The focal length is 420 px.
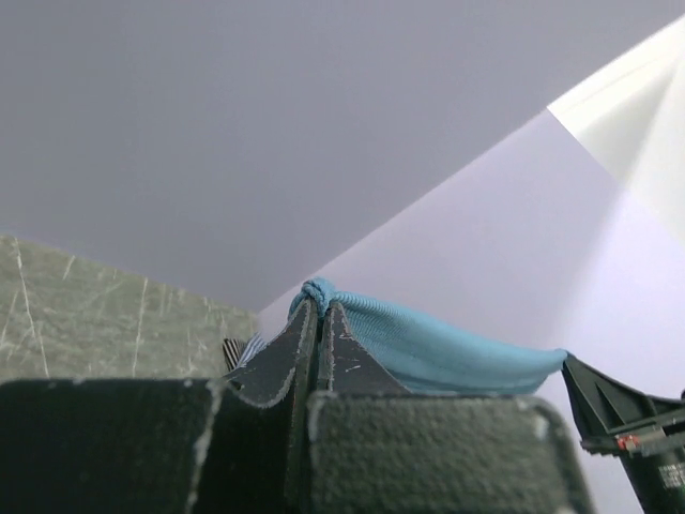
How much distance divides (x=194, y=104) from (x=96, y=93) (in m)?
0.12

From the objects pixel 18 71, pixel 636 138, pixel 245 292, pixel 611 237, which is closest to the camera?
pixel 18 71

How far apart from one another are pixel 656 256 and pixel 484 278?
292 millimetres

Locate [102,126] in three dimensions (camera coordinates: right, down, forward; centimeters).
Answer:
(-33.5, -18.7, 58.3)

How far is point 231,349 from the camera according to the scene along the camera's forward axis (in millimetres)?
938

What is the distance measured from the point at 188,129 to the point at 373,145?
1.124 ft

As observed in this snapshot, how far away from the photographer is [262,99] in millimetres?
647

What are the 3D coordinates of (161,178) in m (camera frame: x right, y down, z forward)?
(-0.297, -0.134, 0.688)

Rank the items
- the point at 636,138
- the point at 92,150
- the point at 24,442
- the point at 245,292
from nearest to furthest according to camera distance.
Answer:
1. the point at 24,442
2. the point at 92,150
3. the point at 636,138
4. the point at 245,292

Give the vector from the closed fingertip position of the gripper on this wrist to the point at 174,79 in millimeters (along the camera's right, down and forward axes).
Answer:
(-223, -265, 423)

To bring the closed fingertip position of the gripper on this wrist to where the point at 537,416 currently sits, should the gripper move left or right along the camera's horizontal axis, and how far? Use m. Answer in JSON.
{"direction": "right", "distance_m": 0.021}

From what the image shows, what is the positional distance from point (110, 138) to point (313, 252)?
1.704ft

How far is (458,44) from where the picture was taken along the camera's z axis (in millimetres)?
701

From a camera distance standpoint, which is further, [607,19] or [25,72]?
[607,19]

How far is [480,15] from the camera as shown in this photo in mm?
672

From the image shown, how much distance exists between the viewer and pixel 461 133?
0.88 m

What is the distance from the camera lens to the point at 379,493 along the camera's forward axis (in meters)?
0.03

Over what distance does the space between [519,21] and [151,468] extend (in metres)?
0.86

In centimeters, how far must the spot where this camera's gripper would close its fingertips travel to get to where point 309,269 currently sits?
93.0

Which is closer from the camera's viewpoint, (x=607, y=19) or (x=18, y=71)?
(x=18, y=71)

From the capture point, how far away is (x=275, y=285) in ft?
3.52

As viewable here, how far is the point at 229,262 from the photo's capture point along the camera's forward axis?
92.9 centimetres

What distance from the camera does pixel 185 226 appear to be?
0.79 metres

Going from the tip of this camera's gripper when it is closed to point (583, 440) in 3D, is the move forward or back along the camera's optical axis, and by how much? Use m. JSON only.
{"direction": "forward", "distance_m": 0.273}

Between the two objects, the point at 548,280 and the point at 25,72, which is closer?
the point at 25,72

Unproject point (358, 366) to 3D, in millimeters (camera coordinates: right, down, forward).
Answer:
(4, 22, 88)

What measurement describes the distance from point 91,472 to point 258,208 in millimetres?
822
